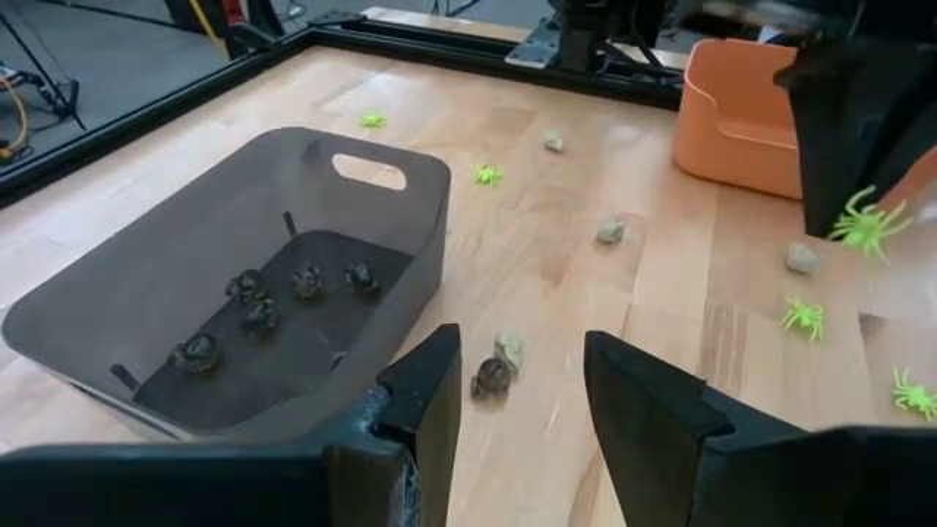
The lateral correction needed for the grey tray at pixel <154, 271> is to the left.
The grey tray at pixel <154, 271> appears at a camera distance of twenty-six centimetres.
